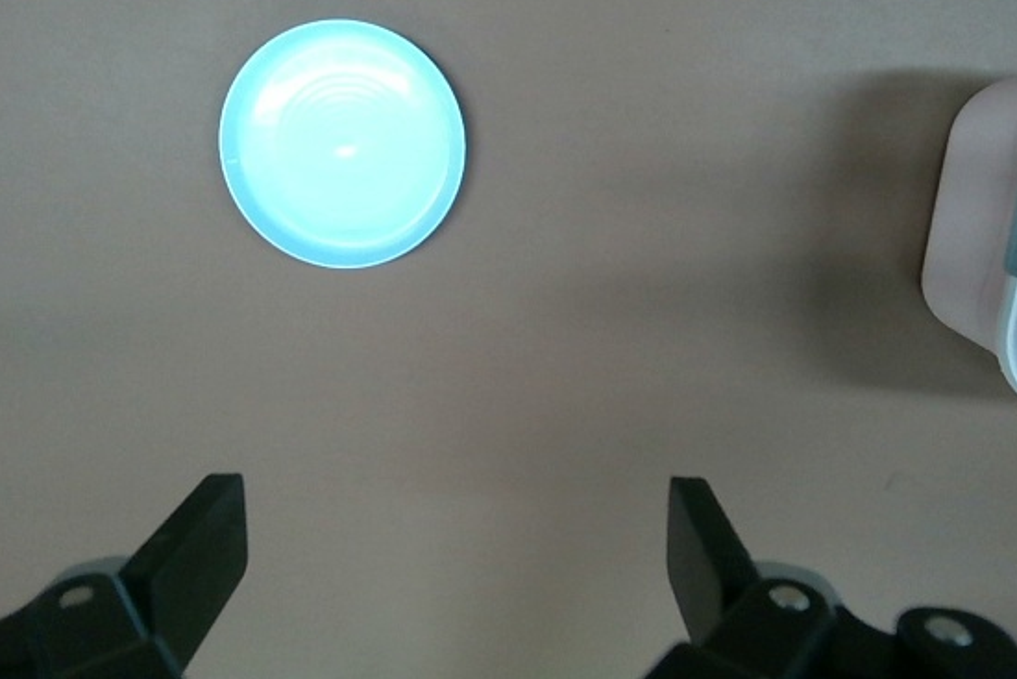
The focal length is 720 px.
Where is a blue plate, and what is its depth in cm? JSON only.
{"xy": [341, 119], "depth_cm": 54.8}
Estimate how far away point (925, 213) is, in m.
0.56
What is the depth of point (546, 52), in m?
0.54
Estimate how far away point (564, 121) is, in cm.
55.2
